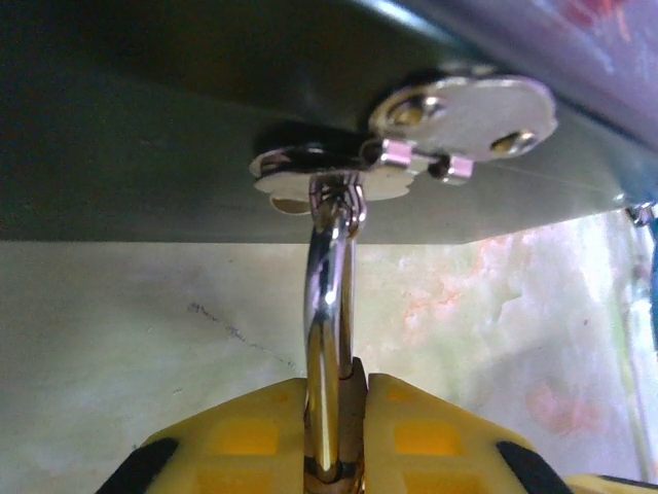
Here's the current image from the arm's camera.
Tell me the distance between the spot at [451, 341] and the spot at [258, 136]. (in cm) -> Approx. 13.0 centimeters.
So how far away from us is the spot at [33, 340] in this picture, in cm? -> Approx. 7.8 centimeters.
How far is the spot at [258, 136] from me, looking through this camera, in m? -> Approx. 0.046 meters.
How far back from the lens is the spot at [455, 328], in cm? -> Approx. 15.6 centimeters.
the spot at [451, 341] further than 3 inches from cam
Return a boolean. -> True
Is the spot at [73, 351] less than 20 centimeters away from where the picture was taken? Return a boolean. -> True
